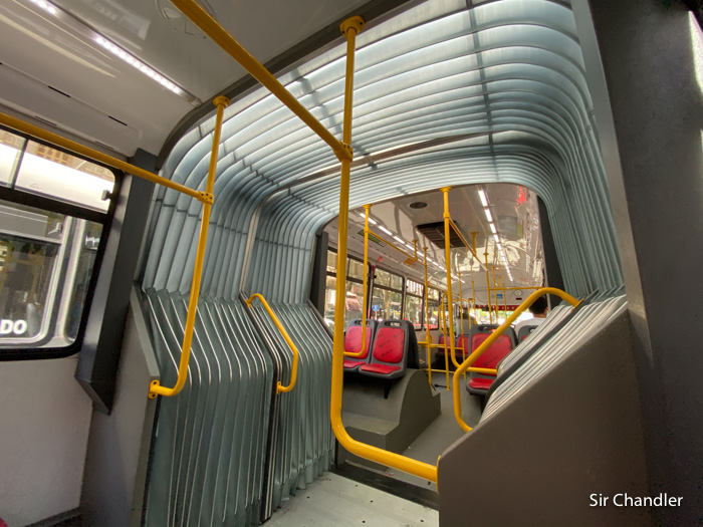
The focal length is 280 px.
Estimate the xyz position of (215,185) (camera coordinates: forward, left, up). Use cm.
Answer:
(250, 123, 71)

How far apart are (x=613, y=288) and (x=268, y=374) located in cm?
229

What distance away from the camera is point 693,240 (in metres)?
0.62

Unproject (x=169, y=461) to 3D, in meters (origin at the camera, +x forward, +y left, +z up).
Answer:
(1.67, 1.10, -1.20)

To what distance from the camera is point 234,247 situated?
273 cm

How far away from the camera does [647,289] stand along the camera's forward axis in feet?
1.93

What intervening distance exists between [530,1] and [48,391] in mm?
3461

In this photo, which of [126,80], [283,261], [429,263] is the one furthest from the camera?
[429,263]

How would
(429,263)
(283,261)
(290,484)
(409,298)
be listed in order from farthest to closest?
(409,298) > (429,263) > (283,261) > (290,484)

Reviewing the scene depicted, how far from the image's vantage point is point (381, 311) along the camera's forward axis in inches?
316

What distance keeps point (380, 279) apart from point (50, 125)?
7.15 metres

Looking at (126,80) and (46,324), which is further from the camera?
(46,324)

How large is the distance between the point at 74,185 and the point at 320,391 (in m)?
2.63

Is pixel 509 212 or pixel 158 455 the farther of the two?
pixel 509 212

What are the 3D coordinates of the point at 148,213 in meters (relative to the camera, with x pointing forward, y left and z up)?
(2.06, 1.52, 0.37)

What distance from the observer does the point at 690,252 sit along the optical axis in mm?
608

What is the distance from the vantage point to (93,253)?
204cm

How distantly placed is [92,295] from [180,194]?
96 centimetres

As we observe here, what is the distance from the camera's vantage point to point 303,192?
117 inches

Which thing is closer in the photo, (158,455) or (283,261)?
(158,455)

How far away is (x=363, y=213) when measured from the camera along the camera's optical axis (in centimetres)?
462

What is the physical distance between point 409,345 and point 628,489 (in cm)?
364

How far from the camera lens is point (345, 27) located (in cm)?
124
